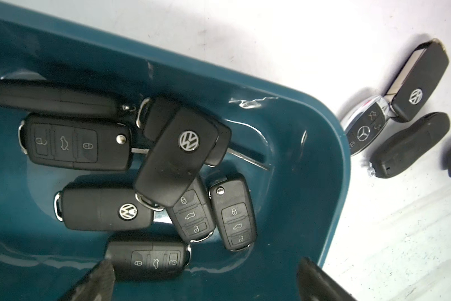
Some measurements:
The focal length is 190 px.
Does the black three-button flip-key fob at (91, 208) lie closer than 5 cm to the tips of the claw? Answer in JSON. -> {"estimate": false}
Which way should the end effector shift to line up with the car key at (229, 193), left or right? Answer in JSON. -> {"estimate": "right"}
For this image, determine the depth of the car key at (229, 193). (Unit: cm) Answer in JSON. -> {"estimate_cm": 14.9}
